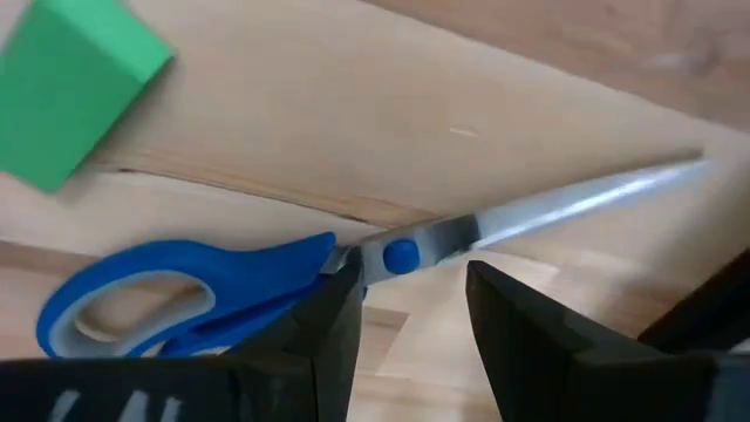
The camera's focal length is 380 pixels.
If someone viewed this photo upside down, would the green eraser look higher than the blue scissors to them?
No
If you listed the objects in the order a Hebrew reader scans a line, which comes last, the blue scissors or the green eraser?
The green eraser
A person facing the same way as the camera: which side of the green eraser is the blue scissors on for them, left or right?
Right
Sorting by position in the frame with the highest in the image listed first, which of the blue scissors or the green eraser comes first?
The green eraser
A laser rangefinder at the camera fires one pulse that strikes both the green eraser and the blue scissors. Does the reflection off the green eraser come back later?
No
